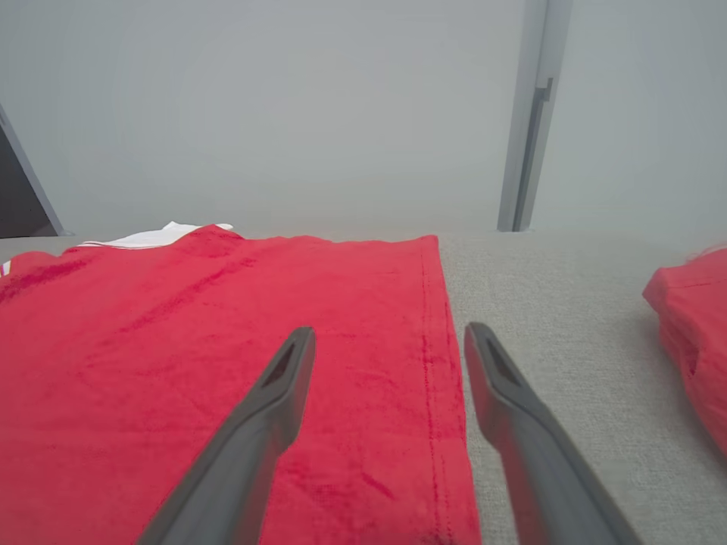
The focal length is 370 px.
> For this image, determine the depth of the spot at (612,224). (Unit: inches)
27.3 inches
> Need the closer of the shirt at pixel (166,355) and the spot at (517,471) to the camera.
the spot at (517,471)
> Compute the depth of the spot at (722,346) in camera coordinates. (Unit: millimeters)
179 millimeters
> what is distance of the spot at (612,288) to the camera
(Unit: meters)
0.312 meters
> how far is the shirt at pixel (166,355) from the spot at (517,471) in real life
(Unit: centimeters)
25.3 centimeters
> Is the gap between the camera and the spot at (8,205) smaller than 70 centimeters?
no
